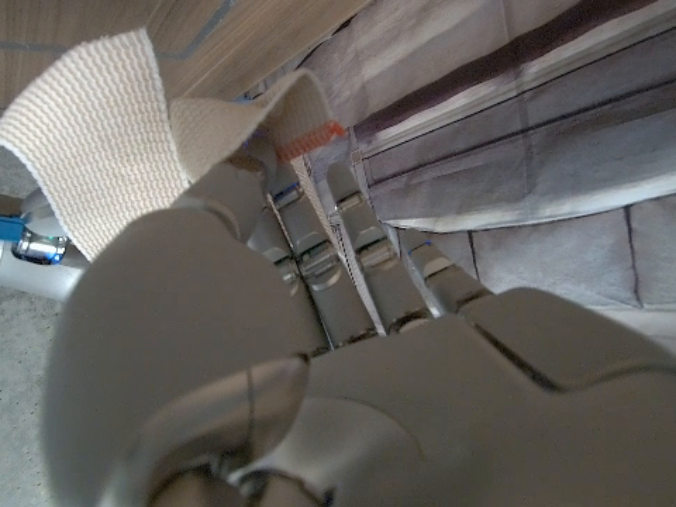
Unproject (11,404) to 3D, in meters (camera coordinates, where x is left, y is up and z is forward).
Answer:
(0.587, -0.251, 0.500)

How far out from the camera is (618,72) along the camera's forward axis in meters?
0.41

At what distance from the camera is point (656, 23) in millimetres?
385

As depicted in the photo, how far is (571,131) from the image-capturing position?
447mm

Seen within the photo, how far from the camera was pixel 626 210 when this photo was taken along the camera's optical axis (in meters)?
0.44

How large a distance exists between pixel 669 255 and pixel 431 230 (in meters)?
0.30

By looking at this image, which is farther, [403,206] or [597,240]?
[403,206]

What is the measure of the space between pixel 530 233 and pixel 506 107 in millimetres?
174

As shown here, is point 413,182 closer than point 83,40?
No

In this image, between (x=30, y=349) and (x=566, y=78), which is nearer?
(x=566, y=78)

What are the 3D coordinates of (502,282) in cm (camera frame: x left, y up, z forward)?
(-27.0, -4.5, 55.6)

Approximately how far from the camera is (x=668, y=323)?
1.524 feet

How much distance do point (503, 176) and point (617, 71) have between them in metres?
0.15

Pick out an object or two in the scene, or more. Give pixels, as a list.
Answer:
- wrap (109, 134)

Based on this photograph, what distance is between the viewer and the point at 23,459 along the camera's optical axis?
508mm

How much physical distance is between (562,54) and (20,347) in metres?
0.95

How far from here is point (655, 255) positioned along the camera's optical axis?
0.45 m

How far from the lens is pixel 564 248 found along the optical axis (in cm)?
49.3
